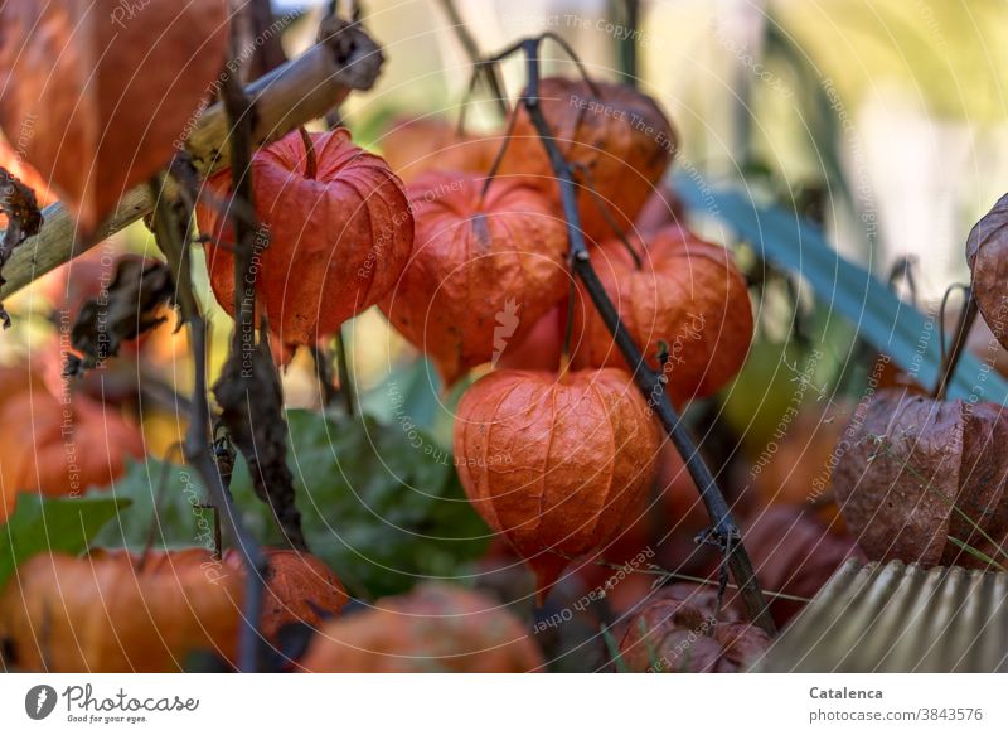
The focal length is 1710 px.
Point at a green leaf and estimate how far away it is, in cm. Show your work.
Location: (373, 502)
Endpoints: (240, 464), (481, 552)
Size in the image = √((481 − 240)² + (552 − 464)²) = 257 px
Physical size ≈ 6.9 cm
Depth = focal length × physical size / size in the image = 1710 × 6.9 / 257 = 45.9 cm
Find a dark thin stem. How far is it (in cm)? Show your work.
Location: (643, 372)
Endpoints: (522, 44), (764, 629)
Size in the image = √((764 − 522)² + (629 − 44)²) = 633 px
Physical size ≈ 15.2 cm
Depth = focal length × physical size / size in the image = 1710 × 15.2 / 633 = 41.1 cm
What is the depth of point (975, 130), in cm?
54.1
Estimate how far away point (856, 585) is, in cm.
41.7
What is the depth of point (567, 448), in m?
0.403
